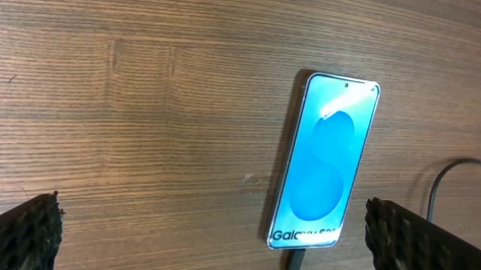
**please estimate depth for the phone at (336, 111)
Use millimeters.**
Close to 253mm.

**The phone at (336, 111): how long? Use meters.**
Roughly 0.144m at its longest.

